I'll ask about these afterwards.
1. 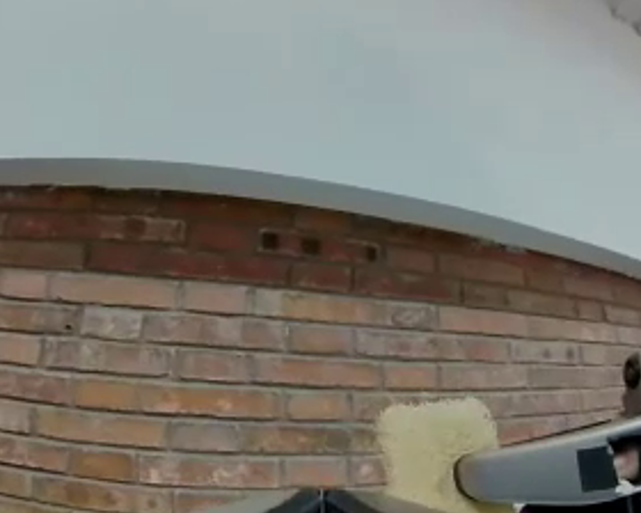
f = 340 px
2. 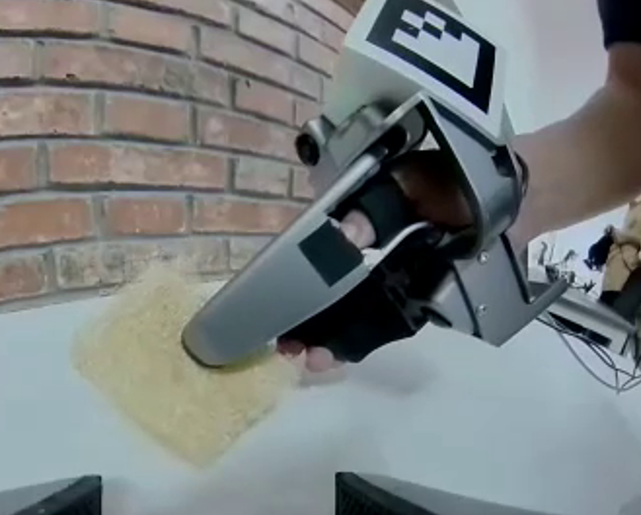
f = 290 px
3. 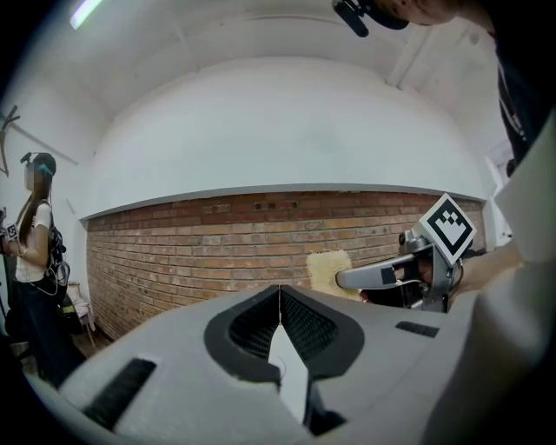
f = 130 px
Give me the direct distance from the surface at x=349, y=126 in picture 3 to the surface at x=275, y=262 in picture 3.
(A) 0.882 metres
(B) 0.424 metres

(A)

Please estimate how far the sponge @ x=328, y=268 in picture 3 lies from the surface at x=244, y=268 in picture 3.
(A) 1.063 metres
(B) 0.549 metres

(B)

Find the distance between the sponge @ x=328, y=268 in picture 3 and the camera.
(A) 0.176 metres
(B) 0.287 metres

(A)

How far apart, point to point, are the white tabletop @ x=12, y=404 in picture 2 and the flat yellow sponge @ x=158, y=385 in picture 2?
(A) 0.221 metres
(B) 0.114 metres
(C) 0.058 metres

(B)

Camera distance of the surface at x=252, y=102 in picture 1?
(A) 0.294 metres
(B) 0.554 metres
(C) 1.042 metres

(B)

